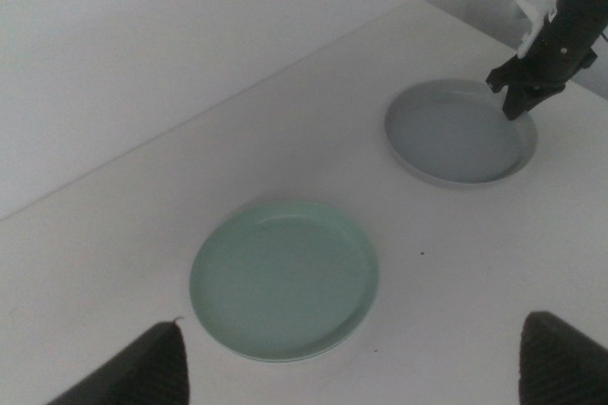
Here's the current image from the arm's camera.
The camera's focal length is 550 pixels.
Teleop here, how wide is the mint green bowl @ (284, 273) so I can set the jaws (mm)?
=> 192 mm
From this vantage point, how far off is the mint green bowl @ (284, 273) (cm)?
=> 57.8 cm
